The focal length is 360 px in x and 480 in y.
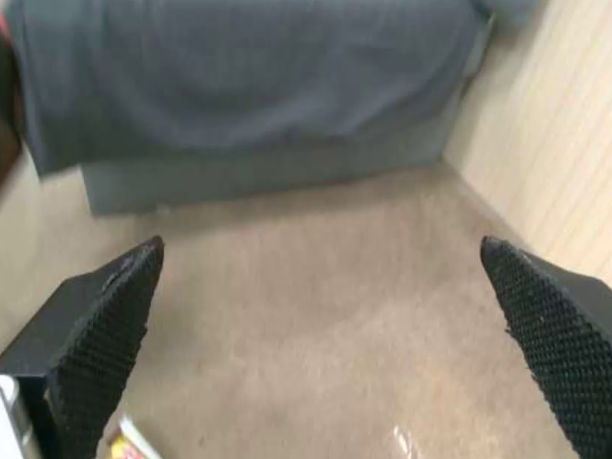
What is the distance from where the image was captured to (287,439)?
0.40 meters

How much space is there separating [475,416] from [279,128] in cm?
41.4

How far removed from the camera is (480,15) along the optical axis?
26.58 inches

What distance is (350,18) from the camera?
1.817 feet

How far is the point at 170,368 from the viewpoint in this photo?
1.391 feet

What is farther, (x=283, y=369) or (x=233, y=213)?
(x=233, y=213)

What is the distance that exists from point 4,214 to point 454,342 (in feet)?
2.37

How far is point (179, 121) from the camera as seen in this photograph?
20.09 inches

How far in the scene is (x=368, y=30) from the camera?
0.58 meters

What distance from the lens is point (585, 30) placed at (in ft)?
1.92

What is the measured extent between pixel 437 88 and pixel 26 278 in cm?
74.6

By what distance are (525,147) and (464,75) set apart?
155 millimetres

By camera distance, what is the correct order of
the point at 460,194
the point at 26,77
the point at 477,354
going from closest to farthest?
the point at 26,77
the point at 477,354
the point at 460,194

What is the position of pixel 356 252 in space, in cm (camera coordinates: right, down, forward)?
(8.2, 3.0, 59.6)

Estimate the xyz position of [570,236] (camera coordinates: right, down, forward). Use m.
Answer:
(0.469, 0.010, 0.660)

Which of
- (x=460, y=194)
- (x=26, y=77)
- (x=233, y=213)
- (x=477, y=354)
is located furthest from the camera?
(x=460, y=194)

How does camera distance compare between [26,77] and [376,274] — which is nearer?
[26,77]

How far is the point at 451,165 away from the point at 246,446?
64.6 cm

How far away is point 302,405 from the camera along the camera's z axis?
422 millimetres

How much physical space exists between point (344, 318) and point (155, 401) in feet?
0.84

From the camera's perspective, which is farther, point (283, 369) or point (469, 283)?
point (469, 283)

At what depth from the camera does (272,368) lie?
17.53 inches

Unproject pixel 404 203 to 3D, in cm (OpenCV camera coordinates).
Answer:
(18.7, -3.7, 70.3)
